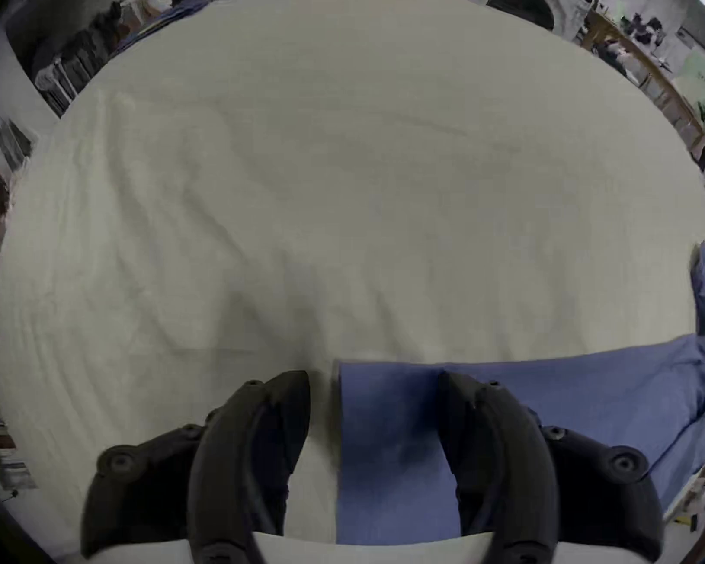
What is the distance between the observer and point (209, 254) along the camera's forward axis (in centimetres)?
11.5

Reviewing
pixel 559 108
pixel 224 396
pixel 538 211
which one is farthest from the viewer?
pixel 559 108

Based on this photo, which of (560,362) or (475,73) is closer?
(560,362)

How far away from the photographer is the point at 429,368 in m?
0.105

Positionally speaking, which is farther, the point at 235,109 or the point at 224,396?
the point at 235,109

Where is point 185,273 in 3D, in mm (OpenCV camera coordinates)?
(-89, -3, 113)

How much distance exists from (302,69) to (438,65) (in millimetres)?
121

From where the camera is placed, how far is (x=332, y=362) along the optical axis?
106mm

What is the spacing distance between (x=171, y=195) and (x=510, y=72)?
13.05 inches

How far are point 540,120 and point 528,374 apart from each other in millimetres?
208

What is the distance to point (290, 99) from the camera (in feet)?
0.456

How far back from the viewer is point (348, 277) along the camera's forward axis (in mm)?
112

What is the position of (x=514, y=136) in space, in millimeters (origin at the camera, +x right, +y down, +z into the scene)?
(119, -107, 135)

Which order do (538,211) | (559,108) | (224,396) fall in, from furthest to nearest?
(559,108) → (538,211) → (224,396)

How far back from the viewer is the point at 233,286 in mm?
111

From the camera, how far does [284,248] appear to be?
4.54 inches

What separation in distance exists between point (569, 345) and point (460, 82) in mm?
217

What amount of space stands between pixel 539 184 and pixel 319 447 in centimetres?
20.4

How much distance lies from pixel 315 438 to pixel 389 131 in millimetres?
174

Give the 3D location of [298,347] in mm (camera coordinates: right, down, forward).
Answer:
(-24, 29, 106)

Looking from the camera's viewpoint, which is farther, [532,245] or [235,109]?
[235,109]

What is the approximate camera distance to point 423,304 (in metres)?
0.110

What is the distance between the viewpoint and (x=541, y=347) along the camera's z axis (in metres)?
0.105
